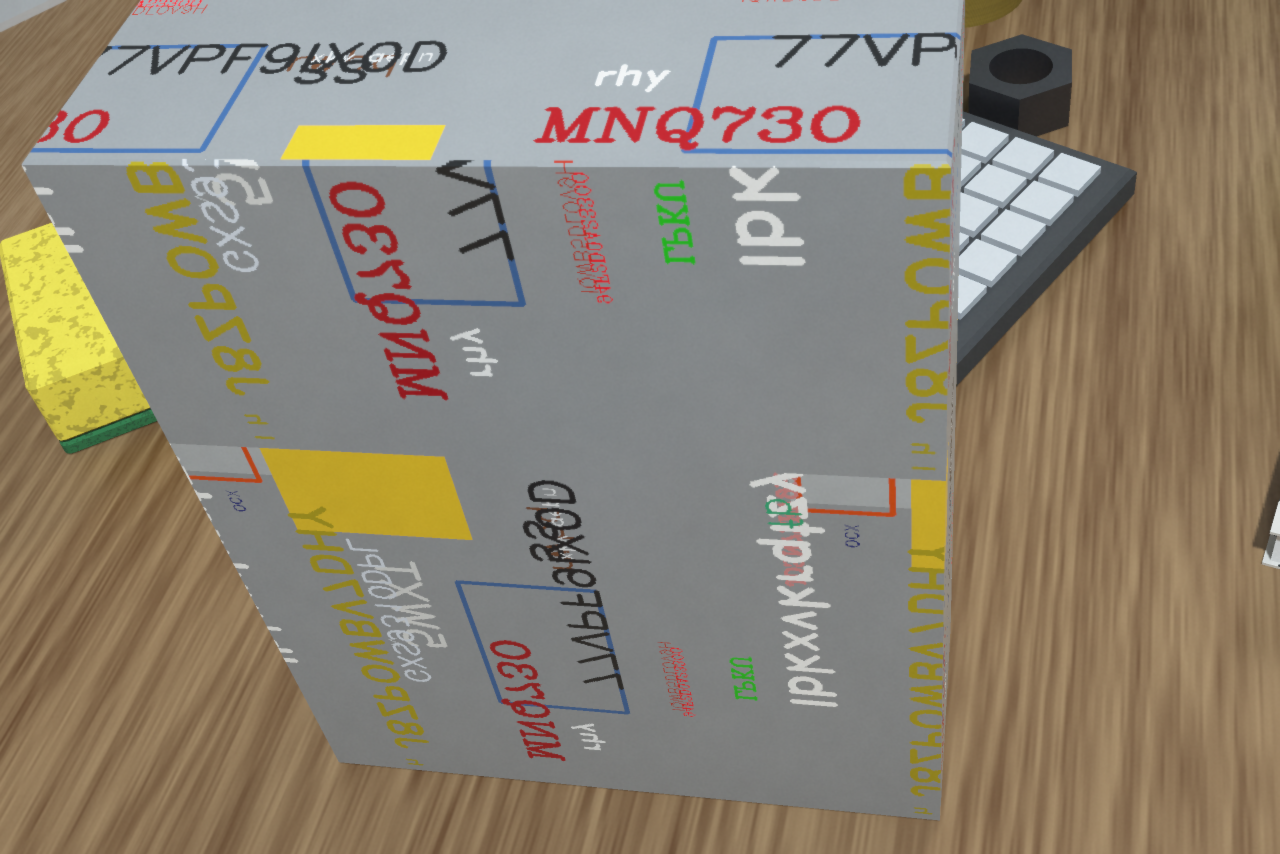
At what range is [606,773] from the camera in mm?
412

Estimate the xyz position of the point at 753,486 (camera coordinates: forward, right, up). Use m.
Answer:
(0.312, 0.023, -0.012)

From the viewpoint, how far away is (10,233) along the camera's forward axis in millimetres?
1693

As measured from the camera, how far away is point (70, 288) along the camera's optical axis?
54.9 cm

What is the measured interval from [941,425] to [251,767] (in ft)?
0.814

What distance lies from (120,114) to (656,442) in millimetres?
121

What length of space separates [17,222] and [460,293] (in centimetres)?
158.2

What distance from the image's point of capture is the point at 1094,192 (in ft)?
1.778

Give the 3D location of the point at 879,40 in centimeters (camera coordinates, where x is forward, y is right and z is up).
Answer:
(27.1, 4.3, 6.9)

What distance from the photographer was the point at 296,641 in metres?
0.391

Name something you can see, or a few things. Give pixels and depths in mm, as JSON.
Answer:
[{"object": "box", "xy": [557, 368], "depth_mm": 297}]

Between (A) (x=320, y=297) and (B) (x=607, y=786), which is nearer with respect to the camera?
(A) (x=320, y=297)

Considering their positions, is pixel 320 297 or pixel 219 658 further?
pixel 219 658

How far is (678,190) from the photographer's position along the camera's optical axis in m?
0.258

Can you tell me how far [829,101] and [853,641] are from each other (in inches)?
5.38

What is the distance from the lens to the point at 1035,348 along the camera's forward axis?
1.681ft

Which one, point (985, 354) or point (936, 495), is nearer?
point (936, 495)

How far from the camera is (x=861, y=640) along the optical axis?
1.132ft
